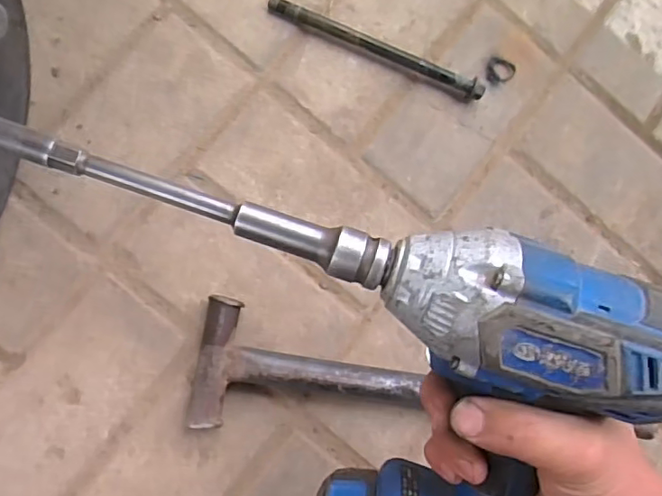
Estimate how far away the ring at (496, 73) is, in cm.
51.2
